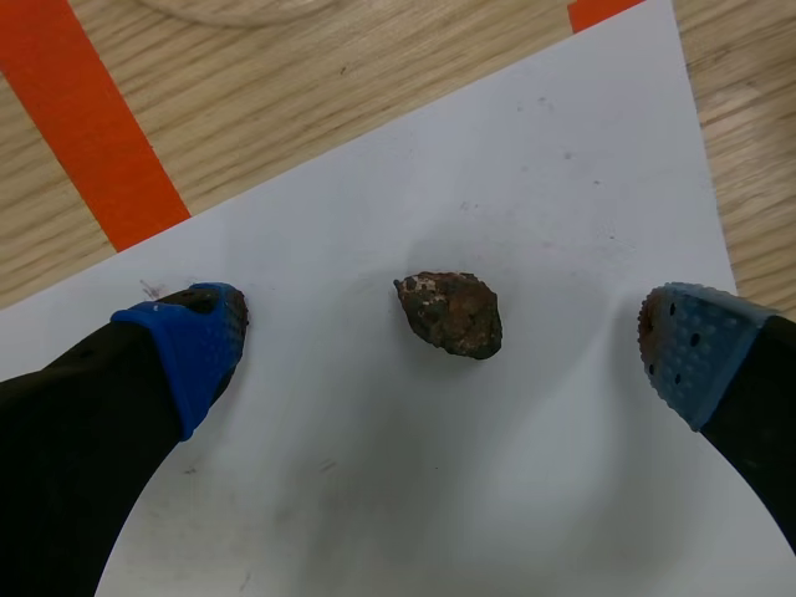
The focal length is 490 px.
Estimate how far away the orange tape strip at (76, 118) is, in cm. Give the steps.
True size ≈ 2.0 cm
Edge pixels: (44, 138), (121, 93)
Size in pixels = sqrt((121 - 44)^2 + (138 - 93)^2) = 89 px
Distance = focal length * true size / size in pixels = 490 * 2.0 / 89 = 11.0 cm
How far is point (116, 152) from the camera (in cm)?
10.9
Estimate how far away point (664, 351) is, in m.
0.10
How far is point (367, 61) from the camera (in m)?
0.11
